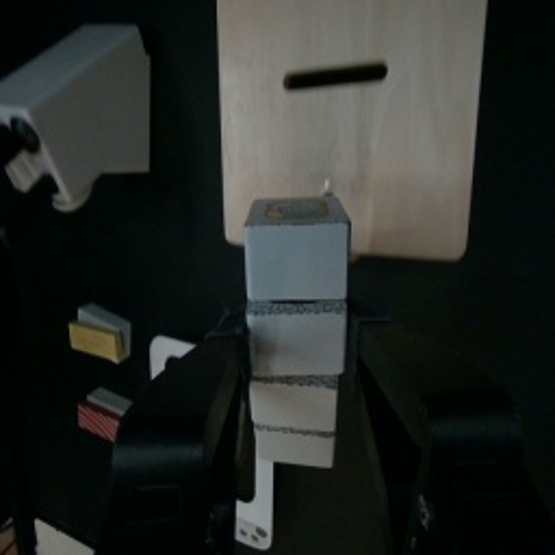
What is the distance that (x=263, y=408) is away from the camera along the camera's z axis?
0.442ft

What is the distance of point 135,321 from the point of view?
423mm

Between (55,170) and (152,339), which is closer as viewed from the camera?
(55,170)

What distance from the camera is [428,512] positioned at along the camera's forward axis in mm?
75

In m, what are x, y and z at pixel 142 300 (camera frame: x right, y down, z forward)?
(-0.167, 0.022, 0.412)

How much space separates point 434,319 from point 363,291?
2.53 inches

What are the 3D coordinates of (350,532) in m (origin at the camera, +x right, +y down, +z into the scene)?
(0.075, 0.203, 0.356)

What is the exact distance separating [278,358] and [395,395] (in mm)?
49

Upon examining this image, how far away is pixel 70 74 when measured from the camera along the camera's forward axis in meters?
0.278

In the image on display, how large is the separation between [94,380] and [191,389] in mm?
461

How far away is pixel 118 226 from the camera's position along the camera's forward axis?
0.406 metres

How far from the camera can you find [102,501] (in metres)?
0.517

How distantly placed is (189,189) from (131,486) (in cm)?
31.4

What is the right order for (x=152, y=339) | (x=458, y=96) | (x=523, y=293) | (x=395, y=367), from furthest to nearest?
(x=152, y=339), (x=523, y=293), (x=458, y=96), (x=395, y=367)

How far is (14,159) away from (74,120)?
0.051 metres

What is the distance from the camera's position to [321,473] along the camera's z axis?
0.352 metres

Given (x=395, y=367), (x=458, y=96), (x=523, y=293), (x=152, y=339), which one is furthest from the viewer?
(x=152, y=339)

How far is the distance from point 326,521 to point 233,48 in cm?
35.0

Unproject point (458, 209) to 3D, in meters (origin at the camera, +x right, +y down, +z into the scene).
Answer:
(0.100, -0.028, 0.188)

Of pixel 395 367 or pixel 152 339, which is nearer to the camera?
pixel 395 367

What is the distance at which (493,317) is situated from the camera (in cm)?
28.0

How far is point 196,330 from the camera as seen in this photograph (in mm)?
392
